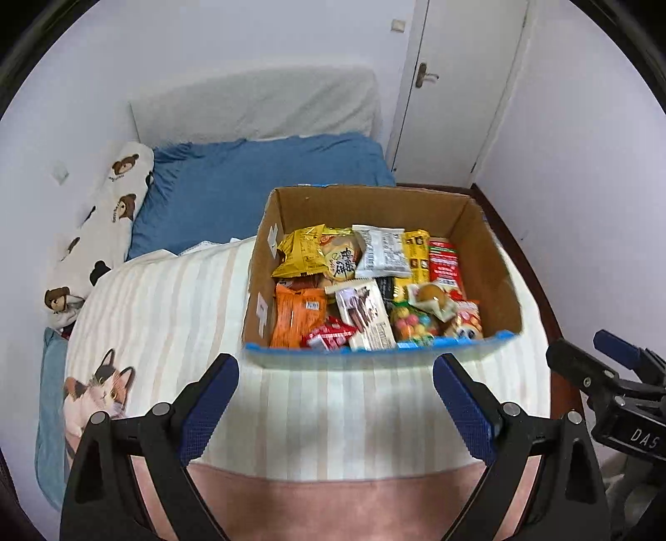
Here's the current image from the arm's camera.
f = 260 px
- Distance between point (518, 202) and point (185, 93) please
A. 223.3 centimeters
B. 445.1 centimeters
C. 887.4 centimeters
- A
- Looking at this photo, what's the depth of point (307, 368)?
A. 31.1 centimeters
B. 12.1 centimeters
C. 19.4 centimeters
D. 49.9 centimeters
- A
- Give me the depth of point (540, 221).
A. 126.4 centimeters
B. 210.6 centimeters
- A
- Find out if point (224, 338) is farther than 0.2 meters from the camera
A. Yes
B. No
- A
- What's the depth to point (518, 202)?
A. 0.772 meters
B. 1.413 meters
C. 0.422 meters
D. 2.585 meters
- B
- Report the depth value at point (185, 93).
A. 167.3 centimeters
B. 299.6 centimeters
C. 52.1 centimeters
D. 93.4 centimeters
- D
